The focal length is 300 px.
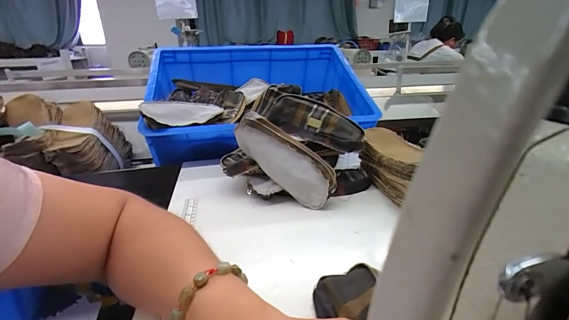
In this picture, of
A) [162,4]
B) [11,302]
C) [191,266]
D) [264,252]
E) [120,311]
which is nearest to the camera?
[191,266]

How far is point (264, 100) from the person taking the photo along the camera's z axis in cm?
59.9

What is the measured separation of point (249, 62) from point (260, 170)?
1.558ft

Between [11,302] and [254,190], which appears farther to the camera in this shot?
[11,302]

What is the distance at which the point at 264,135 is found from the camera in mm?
483

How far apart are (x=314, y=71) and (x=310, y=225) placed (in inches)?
24.41

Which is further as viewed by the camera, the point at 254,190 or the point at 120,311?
the point at 120,311

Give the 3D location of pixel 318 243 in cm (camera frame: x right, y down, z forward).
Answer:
(4.7, 11.6, 41.2)

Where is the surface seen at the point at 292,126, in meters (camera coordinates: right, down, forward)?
(0.015, -0.063, 0.553)

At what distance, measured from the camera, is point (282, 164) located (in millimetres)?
472

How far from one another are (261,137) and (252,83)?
0.369 metres

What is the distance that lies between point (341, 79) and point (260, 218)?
21.56 inches

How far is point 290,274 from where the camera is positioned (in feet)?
1.334

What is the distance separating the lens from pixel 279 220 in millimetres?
438

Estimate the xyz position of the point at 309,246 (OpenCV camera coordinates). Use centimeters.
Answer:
(3.5, 12.0, 41.1)

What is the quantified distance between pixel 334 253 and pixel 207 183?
0.867 feet

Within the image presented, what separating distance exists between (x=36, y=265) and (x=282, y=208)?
0.968 ft

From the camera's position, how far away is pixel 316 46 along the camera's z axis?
0.882 meters

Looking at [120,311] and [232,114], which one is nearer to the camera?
[232,114]

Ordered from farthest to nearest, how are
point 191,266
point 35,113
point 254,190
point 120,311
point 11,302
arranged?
point 120,311 > point 35,113 > point 11,302 > point 254,190 > point 191,266

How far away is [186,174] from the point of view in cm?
57.7

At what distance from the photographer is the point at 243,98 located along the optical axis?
0.732m

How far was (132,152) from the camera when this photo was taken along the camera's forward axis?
31.58 inches
